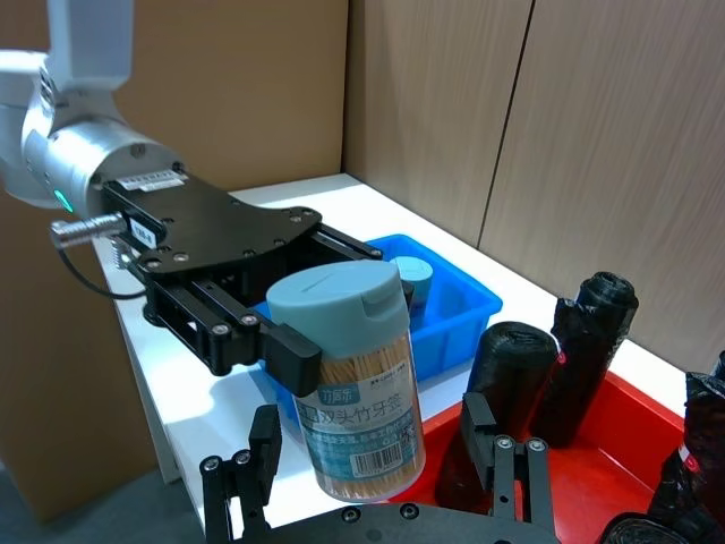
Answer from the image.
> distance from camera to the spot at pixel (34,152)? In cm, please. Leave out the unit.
23.7
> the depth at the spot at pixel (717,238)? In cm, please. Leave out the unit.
44.0
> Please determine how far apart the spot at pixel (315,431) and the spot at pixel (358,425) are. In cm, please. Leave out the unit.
1.7
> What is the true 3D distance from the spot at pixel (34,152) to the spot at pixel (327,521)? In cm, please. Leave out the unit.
24.4
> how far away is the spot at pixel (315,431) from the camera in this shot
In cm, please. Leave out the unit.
15.7
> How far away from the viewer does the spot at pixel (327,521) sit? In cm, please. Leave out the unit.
11.2
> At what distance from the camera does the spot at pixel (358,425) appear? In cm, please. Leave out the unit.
15.0
